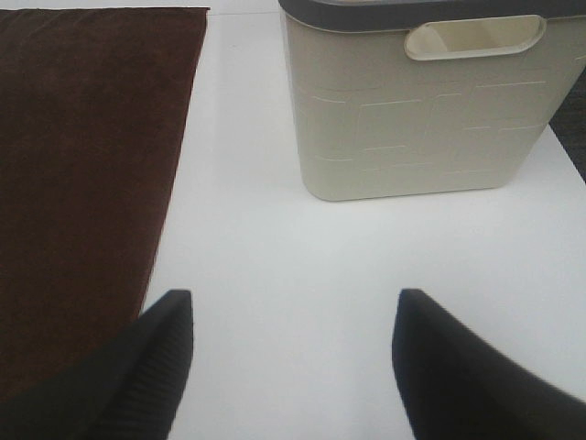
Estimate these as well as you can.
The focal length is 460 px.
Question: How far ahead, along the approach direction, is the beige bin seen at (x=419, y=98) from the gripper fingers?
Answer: 0.233 m

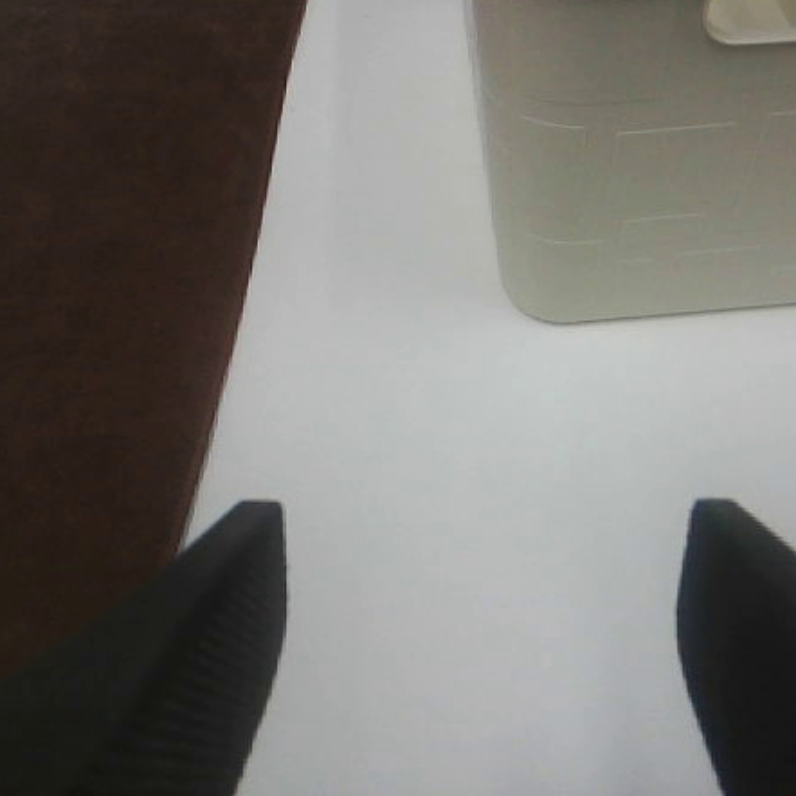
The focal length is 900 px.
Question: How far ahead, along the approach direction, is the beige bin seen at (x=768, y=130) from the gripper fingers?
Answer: 0.236 m

